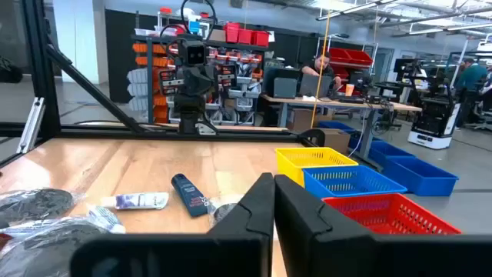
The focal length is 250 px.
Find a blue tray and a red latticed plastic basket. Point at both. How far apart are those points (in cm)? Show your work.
Blue tray: pixel (340, 181), depth ≈ 51.3 cm
Red latticed plastic basket: pixel (387, 212), depth ≈ 42.3 cm
Difference in the image plane ≈ 6.0 cm
Depth difference = 51.3 − 42.3 = 9.0 cm
Straight-line distance = √(difference in the image plane² + depth difference²) = √(6.0² + 9.0²) = 10.8 cm
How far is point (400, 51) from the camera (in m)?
4.335
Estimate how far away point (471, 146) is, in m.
3.539
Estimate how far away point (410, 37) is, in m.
4.287
